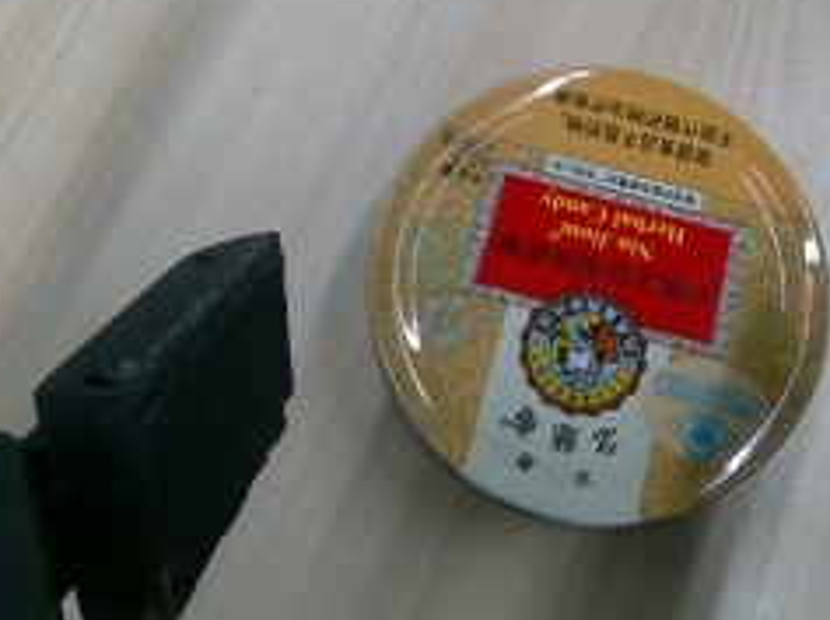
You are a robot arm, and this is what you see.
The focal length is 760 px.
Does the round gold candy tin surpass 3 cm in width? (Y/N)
Y.
